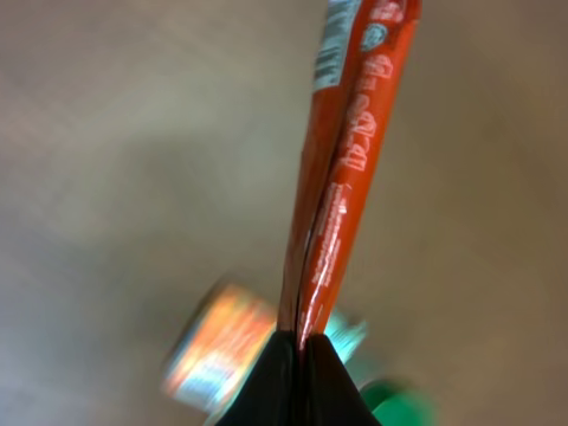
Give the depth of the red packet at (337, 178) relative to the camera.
Looks like 3.5 inches.

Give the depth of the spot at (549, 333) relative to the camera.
Looks like 18.2 inches.

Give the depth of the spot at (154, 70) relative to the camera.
Looks like 11.6 inches.

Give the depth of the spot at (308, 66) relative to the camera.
Looks like 13.2 inches.

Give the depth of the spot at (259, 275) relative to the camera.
Looks like 13.1 inches.

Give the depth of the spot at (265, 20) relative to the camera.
Looks like 12.6 inches.

